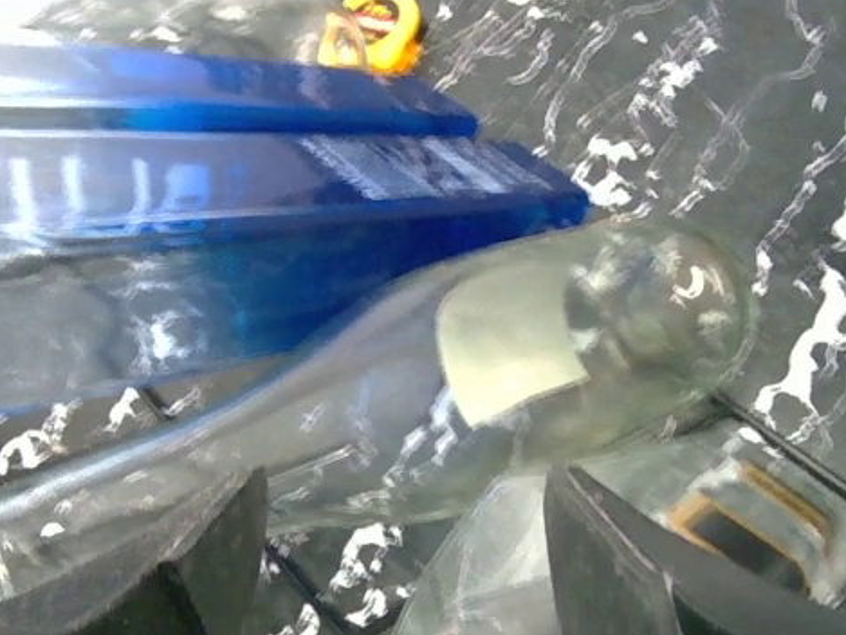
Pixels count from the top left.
Along the approach vector, what's the offset from the TCP to the yellow tape measure at pixel (385, 11) in mm? Tell me briefly.
It's 392 mm.
Exercise: find the lateral displacement from the fingertips to the yellow tape measure at pixel (385, 11). I need it in mm. Tell me briefly.
Just about 12 mm left.
